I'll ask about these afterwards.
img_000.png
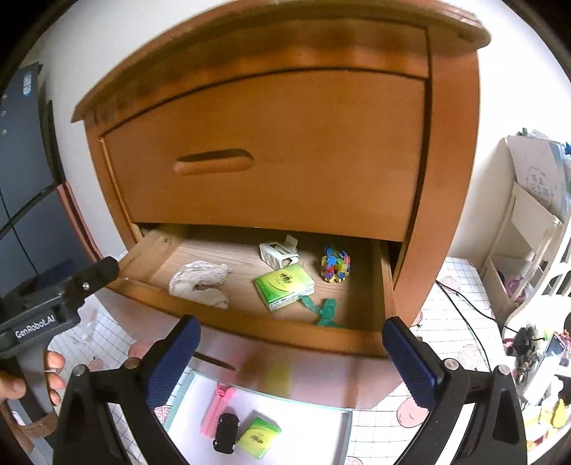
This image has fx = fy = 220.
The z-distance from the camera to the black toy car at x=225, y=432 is 0.25 metres.
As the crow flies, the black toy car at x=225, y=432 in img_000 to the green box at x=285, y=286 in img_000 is 0.26 metres.
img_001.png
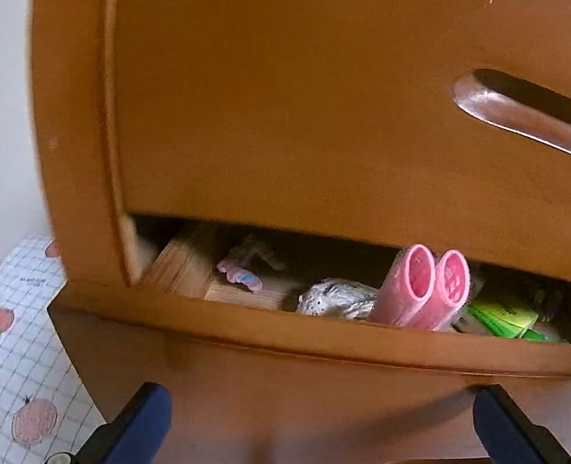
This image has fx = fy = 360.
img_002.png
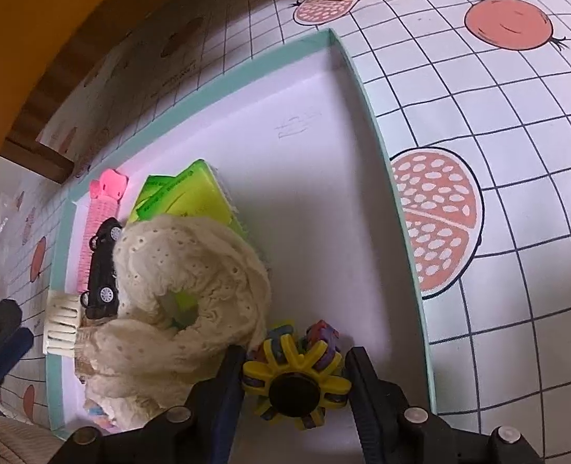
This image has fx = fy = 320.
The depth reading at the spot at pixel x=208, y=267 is 0.12 metres.
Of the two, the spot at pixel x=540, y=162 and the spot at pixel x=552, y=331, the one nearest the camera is the spot at pixel x=552, y=331.
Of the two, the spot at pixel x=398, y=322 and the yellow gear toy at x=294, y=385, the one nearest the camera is the yellow gear toy at x=294, y=385.
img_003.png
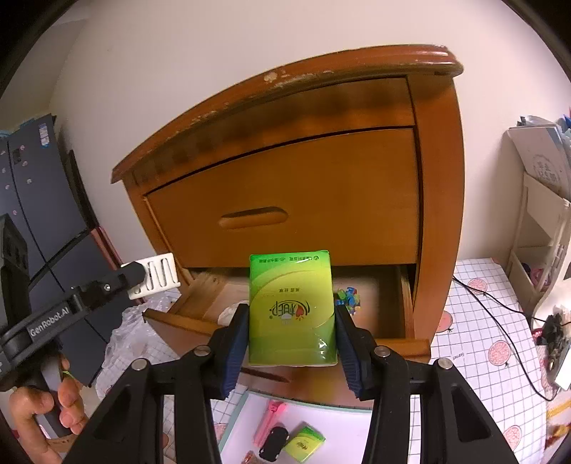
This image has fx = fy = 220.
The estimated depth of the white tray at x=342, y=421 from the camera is 0.30 metres.
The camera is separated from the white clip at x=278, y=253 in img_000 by 0.30 metres.
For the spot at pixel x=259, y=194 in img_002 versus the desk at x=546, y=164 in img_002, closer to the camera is the desk at x=546, y=164 in img_002.
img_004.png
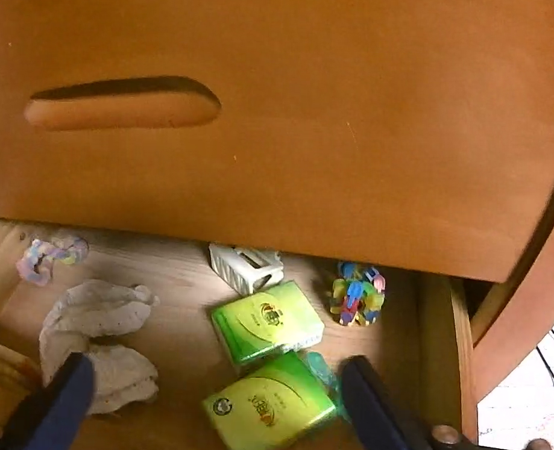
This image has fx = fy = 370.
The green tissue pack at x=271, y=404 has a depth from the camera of 0.18 metres.
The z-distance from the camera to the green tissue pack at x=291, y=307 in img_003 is 0.11 metres.
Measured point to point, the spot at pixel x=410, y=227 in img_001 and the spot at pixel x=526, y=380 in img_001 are 0.08 metres apart.
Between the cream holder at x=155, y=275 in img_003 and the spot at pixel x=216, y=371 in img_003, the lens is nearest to the spot at pixel x=216, y=371 in img_003.
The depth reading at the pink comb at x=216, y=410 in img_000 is 0.28 metres.
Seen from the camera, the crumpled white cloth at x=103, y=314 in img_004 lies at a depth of 0.22 metres.
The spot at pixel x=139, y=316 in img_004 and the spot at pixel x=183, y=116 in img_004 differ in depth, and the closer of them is the spot at pixel x=183, y=116 in img_004.
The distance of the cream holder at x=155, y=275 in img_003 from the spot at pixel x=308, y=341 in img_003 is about 0.14 metres.
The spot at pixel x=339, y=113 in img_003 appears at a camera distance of 0.16 metres.
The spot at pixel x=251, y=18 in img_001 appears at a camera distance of 0.11 metres.
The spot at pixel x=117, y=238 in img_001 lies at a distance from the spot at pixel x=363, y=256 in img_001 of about 0.20 metres.
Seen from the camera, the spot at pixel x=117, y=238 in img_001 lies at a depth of 0.16 metres.
